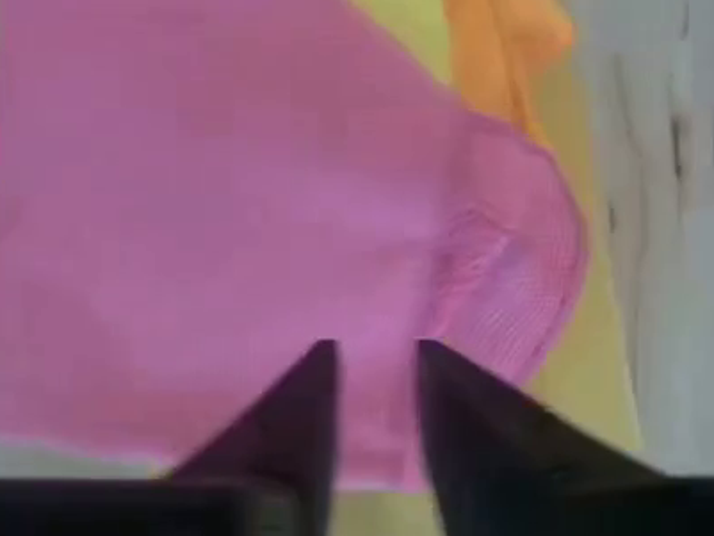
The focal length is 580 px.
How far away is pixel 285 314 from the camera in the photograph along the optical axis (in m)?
0.15

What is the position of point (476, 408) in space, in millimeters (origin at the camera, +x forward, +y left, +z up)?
(76, -15, -18)

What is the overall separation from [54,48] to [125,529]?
129 millimetres

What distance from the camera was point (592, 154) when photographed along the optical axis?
0.906 feet

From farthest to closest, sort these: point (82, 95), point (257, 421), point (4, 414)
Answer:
point (4, 414)
point (82, 95)
point (257, 421)

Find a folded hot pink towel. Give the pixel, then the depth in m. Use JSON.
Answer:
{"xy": [214, 205], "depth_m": 0.142}

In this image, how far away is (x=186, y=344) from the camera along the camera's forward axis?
15.6cm

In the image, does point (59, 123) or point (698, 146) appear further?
point (698, 146)

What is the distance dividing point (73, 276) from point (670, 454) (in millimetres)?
337

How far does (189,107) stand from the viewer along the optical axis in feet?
0.44

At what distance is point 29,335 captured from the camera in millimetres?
155

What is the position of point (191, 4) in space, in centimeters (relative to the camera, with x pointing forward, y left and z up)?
(12.4, 3.7, 5.8)

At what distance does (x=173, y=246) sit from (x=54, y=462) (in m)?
0.19

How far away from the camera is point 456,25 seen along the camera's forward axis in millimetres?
160

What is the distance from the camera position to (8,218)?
0.474 feet

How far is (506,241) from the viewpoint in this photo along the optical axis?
0.14 metres

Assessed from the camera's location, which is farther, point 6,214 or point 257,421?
point 6,214
